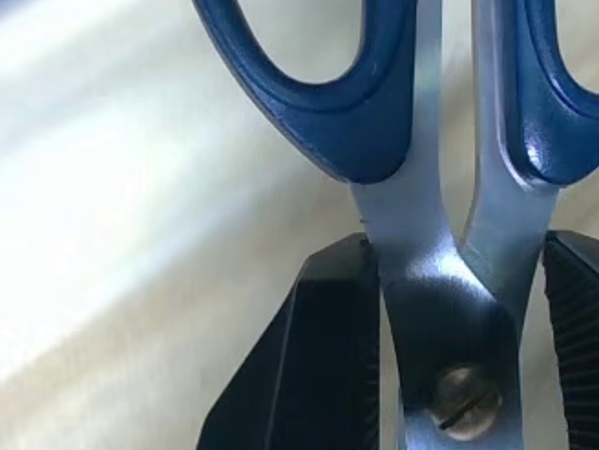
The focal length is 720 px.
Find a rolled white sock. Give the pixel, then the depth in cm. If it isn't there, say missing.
missing
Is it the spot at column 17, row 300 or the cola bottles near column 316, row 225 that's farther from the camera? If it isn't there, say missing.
missing
